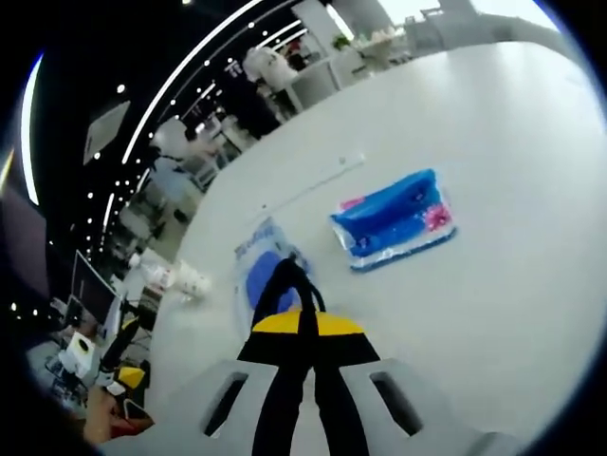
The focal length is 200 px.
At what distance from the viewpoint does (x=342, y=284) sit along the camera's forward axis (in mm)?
220

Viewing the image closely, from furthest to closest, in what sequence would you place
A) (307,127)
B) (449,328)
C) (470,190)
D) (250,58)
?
(250,58) > (307,127) > (470,190) > (449,328)

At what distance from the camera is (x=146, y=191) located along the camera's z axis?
3848mm

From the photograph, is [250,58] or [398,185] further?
[250,58]

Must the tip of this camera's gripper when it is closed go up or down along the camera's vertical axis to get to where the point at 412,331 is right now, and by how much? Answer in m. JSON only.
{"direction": "down", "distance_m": 0.041}

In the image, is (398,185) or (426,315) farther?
(398,185)

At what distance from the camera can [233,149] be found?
10.485 feet

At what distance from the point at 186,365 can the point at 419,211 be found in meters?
0.485

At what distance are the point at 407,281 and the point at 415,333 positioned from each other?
5.4 cm

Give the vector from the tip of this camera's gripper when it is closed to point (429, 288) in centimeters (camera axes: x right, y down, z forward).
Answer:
(10.4, 0.6, 3.1)

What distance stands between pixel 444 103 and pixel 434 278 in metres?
0.380

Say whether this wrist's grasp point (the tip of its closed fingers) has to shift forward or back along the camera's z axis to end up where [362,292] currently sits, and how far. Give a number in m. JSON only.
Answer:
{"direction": "forward", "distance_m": 0.072}

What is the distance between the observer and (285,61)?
1846mm

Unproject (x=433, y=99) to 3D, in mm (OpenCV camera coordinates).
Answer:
(288, -284, 325)

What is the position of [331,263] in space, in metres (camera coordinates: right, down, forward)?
(0.030, 0.050, 0.247)

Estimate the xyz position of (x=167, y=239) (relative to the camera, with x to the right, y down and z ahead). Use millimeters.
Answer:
(-3372, 385, 3987)

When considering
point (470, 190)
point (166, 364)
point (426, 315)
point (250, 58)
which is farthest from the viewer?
point (250, 58)

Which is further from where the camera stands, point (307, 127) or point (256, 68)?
point (256, 68)

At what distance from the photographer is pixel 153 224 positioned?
13.151 feet

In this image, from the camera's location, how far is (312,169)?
0.417m

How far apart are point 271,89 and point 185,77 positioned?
135.04 inches

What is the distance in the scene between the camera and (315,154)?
45.8 cm

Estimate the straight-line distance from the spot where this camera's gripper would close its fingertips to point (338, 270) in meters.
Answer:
0.111

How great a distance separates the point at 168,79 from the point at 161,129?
1.276m

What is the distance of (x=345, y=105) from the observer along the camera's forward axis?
0.570 meters

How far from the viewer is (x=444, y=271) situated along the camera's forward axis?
0.158 m

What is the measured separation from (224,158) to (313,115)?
256.9 cm
